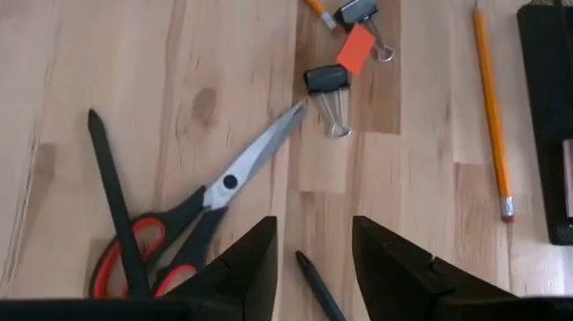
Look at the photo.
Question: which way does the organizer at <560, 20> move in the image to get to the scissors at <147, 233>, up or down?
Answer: down

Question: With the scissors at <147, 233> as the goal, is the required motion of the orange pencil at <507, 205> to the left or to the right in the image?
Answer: left

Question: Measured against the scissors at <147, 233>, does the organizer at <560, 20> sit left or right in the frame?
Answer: right

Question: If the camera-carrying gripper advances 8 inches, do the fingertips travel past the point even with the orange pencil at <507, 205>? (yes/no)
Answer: yes

